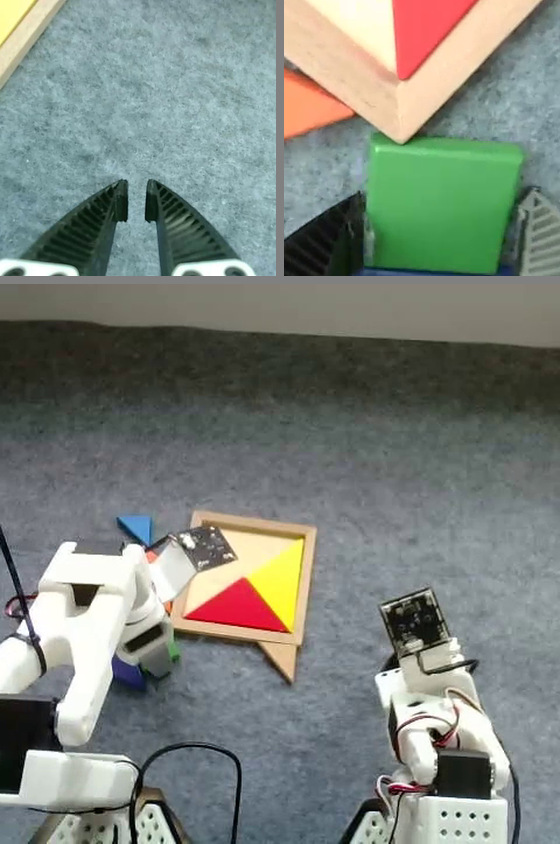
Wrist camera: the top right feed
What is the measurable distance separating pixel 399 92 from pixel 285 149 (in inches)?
1.35

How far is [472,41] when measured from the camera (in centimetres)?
9.4

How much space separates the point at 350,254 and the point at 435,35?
5.8 centimetres

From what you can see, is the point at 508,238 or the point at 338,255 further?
the point at 508,238

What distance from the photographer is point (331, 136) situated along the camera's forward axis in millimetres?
110

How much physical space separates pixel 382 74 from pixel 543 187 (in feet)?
0.17

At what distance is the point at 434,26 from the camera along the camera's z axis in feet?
0.30

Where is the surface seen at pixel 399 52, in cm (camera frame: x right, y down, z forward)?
(-0.5, -1.7, 9.3)

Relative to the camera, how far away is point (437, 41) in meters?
0.09

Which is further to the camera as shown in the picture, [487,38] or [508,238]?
[508,238]

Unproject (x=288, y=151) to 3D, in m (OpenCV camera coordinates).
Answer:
(-0.033, 0.003, 0.111)

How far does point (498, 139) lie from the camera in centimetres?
11.4

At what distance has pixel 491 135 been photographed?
0.371 feet

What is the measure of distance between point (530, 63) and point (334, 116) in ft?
0.15

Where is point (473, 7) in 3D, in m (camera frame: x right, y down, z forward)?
(0.010, -0.026, 0.091)

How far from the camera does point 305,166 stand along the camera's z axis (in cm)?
11.3

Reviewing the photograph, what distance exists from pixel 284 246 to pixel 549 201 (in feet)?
0.22

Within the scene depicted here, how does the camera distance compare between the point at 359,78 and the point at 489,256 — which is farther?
the point at 489,256

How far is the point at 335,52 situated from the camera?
0.09 meters

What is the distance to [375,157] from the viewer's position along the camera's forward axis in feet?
0.34
